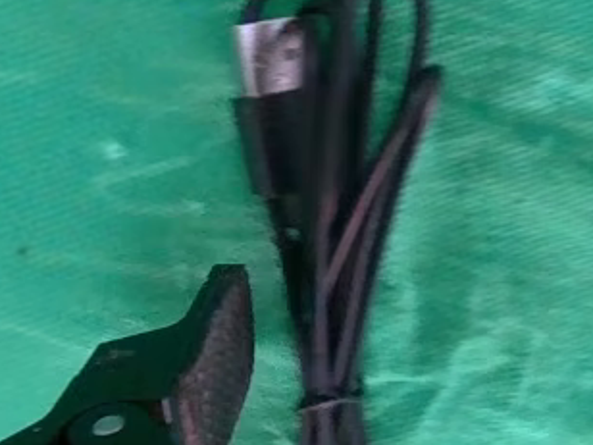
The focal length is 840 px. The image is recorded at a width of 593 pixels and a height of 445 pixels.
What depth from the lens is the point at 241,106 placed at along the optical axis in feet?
0.524

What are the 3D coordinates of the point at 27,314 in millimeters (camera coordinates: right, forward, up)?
(-49, 169, -18)

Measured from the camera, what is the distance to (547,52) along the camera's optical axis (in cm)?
16.2

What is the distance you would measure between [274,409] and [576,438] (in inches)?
2.68

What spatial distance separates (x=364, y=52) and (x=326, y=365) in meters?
0.062

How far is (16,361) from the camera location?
17.1cm

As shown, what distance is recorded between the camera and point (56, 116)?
161 mm

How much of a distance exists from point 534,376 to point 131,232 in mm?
89

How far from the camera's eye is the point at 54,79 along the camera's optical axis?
16.0cm

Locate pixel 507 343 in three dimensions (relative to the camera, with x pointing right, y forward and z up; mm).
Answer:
(45, 175, -26)

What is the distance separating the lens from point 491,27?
0.161m

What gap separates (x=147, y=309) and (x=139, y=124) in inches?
1.41

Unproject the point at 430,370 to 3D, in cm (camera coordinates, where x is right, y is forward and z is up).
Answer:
(2.9, 17.6, -3.2)

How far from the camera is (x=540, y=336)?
0.175 metres

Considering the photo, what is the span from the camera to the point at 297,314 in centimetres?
17.1

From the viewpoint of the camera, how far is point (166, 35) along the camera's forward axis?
15.9cm

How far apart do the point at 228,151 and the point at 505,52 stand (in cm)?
5.7

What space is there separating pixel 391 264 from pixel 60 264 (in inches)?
2.47
